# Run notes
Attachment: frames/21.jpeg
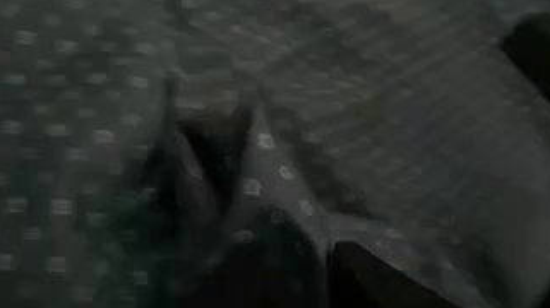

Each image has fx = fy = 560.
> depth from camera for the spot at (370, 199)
The spot at (370, 199) sits about 214 mm away.
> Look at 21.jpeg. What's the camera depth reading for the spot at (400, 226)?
Around 215 mm.
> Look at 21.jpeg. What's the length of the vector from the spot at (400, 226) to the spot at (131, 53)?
approx 118 mm
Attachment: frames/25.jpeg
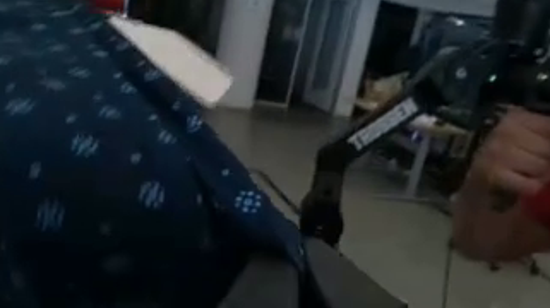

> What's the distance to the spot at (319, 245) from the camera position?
Around 103 mm.
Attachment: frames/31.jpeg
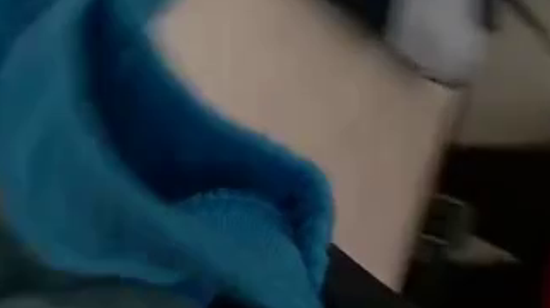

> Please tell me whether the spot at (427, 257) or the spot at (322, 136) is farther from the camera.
That's the spot at (427, 257).
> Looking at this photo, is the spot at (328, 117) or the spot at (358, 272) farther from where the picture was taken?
The spot at (328, 117) is farther.
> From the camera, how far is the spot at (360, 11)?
About 465 mm from the camera.
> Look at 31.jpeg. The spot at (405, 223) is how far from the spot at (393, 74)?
144 mm
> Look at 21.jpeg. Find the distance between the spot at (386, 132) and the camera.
Around 235 mm.
